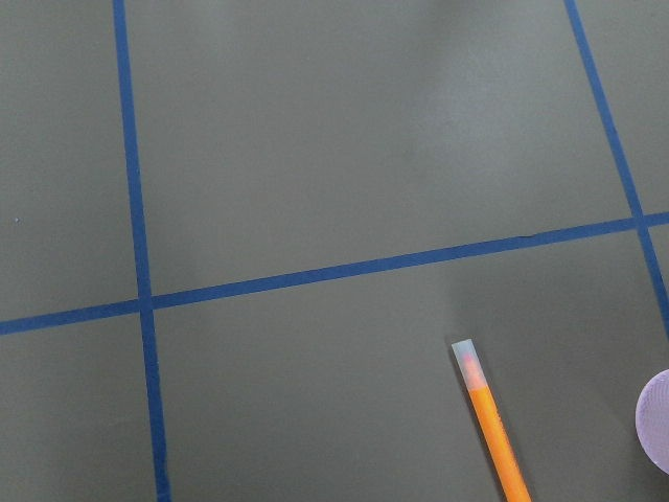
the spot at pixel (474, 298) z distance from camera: 38 cm
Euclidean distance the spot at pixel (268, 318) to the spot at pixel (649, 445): 30 cm
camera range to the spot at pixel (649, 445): 36 cm
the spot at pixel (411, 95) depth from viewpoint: 41 cm
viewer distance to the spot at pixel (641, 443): 37 cm
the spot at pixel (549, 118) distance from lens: 42 cm
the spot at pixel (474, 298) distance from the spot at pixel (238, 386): 19 cm
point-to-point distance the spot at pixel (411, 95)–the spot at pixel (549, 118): 12 cm
